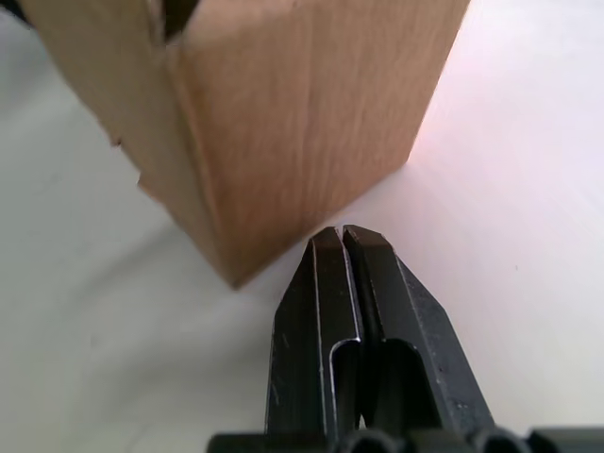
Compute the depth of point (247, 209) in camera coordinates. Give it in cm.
~7.4 centimetres
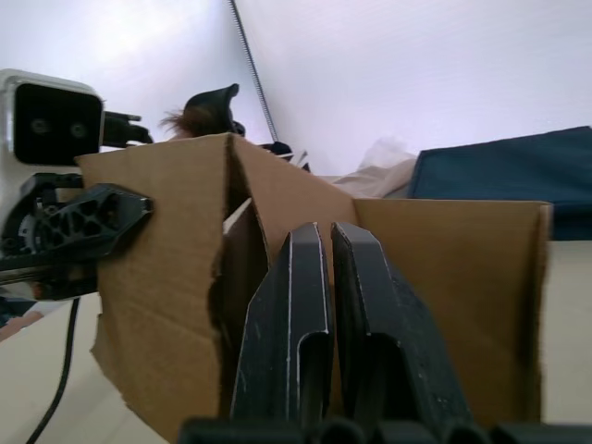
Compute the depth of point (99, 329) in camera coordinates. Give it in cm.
~16.0 centimetres
